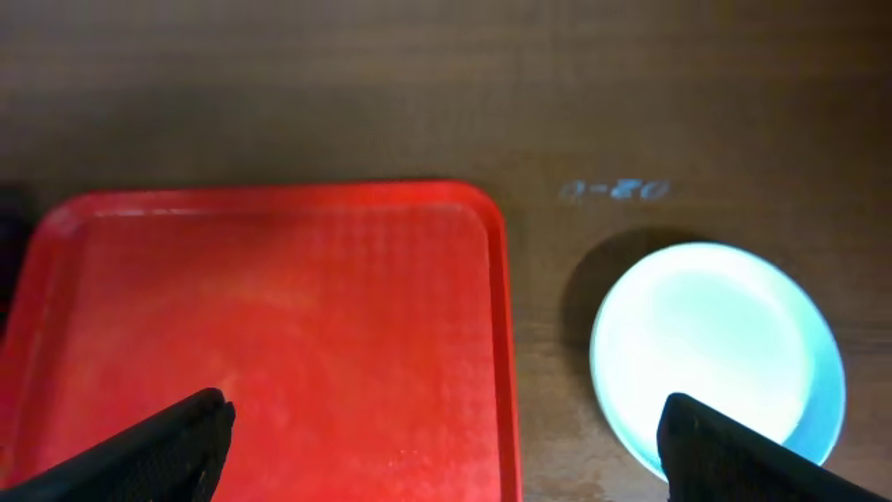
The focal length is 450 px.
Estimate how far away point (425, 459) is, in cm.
34.3
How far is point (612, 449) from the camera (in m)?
0.34
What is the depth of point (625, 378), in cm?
35.2
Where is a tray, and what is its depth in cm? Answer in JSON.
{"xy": [304, 297], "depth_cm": 38.6}
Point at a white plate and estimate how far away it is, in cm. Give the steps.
Location: (711, 332)
Opposite edges: (591, 369), (835, 345)
Size in the image = sqrt((835 - 591)^2 + (369 - 345)^2) = 245 px
Real size: about 18.9 cm
Depth = focal length * real size / size in the image = 450 * 18.9 / 245 = 34.7 cm
